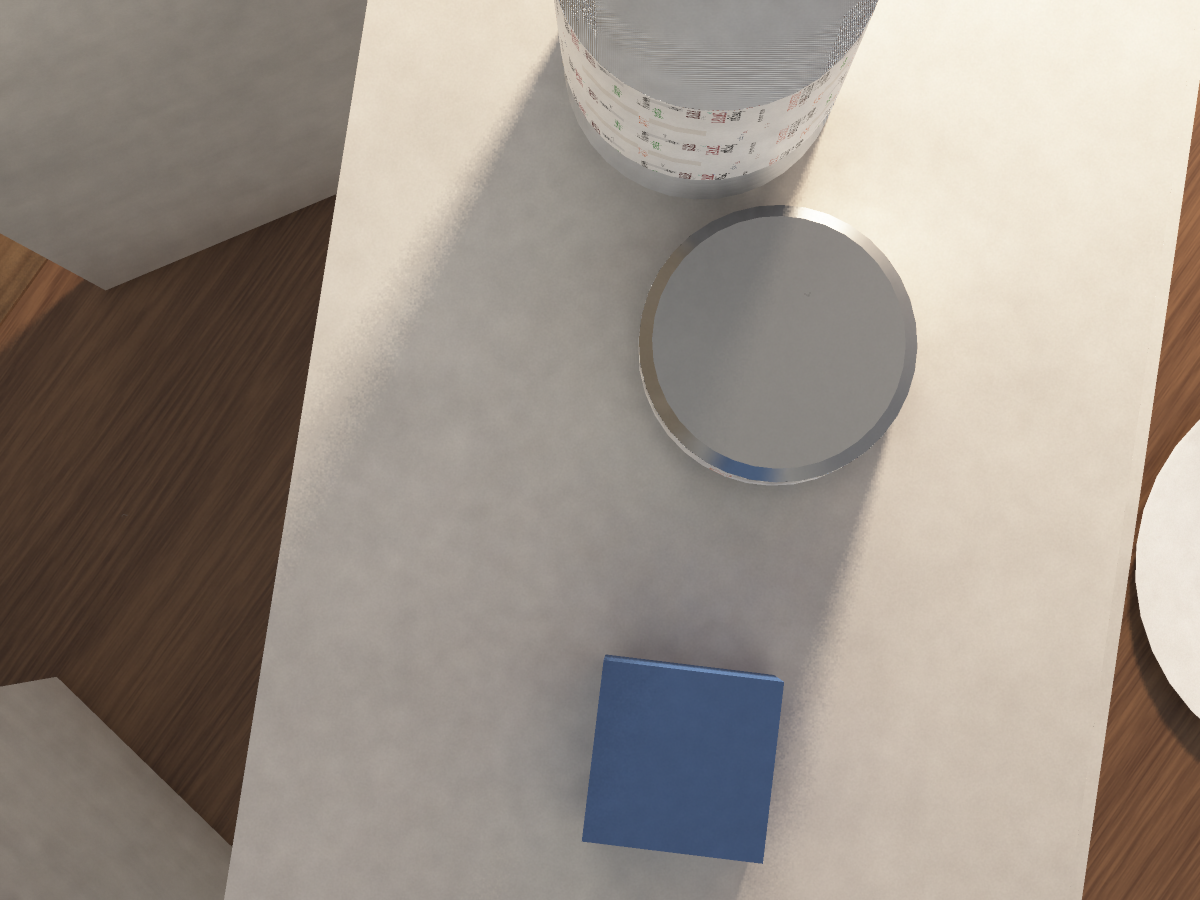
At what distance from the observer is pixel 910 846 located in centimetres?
80.2

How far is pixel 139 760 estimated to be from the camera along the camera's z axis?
55.22 inches

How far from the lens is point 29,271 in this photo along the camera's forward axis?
80.67 inches

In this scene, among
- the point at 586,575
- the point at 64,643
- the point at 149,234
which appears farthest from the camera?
the point at 64,643

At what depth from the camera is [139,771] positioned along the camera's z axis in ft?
4.53

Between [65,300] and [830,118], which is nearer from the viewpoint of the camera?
[830,118]

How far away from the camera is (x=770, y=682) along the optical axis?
2.465 feet

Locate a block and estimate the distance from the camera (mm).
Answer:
(683, 759), 750 mm

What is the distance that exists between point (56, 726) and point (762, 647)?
0.61 m

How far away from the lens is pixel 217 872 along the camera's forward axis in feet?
4.35

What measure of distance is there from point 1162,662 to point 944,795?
2.017 ft

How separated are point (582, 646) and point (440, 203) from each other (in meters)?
0.15

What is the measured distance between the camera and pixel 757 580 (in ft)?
2.65

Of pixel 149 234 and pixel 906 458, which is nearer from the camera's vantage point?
pixel 906 458

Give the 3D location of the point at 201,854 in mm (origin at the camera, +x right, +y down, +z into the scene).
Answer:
(-208, 211, 1332)

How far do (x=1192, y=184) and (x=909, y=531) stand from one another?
26.75 inches

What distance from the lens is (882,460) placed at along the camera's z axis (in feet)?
2.65

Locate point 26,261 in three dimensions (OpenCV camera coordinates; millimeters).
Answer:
(-461, -151, 2049)
